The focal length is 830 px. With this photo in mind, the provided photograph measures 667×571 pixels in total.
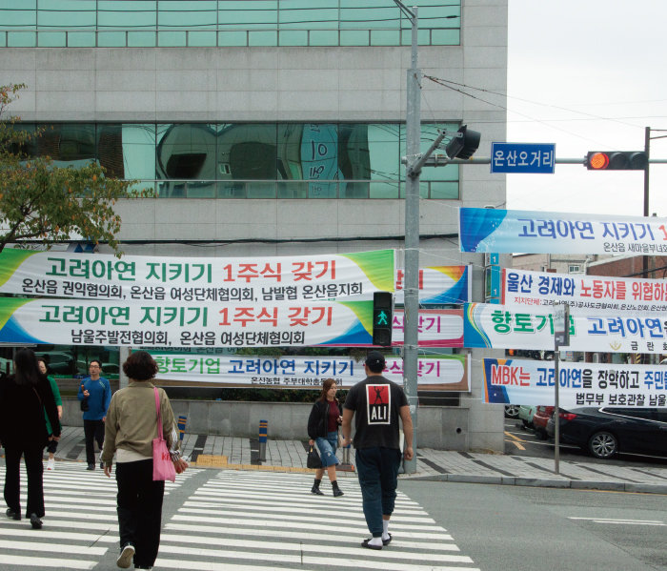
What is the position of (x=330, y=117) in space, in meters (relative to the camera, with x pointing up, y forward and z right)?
(4.20, 20.77, -0.08)

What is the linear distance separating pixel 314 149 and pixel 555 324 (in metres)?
7.91

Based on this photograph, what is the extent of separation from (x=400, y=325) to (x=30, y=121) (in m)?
10.7

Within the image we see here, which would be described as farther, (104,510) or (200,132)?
(200,132)

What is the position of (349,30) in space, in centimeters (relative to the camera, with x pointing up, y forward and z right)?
(643, 2097, 40)

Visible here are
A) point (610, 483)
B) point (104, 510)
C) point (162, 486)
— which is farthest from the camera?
point (610, 483)

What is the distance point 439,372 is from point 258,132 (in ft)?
24.7

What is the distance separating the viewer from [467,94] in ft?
67.5

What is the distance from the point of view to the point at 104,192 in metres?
17.6

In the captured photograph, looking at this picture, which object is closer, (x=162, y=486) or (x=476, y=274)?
(x=162, y=486)

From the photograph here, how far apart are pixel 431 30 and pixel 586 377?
937cm

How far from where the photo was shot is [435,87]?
67.9 ft

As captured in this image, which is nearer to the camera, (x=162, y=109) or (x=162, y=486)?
(x=162, y=486)

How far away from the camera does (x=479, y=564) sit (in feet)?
23.8

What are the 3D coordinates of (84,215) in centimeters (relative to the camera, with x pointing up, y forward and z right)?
(144, 1712, -514)

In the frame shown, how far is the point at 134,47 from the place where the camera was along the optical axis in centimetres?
2108

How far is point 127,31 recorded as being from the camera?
21172 millimetres

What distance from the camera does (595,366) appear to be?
18219 millimetres

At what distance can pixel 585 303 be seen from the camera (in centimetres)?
1838

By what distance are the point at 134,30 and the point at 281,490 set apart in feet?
44.9

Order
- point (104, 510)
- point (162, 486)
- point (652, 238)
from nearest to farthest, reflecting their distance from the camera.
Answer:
point (162, 486) → point (104, 510) → point (652, 238)

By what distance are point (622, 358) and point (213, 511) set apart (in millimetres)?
25360

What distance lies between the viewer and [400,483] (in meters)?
14.4
